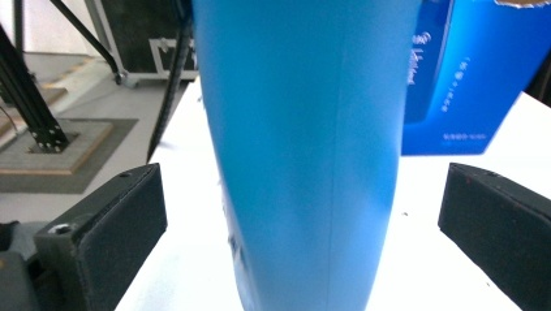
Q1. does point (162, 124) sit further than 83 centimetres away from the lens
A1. No.

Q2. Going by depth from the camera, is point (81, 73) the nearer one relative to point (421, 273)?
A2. No.

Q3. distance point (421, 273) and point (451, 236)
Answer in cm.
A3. 14.6 centimetres.

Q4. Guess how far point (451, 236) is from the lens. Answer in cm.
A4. 9.0 centimetres.

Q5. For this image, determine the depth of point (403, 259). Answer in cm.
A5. 22.0 centimetres.

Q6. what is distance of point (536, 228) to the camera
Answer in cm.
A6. 6.2 centimetres.

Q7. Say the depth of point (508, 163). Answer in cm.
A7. 31.3 centimetres.

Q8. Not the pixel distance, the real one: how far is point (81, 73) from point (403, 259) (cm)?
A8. 275.4 centimetres.

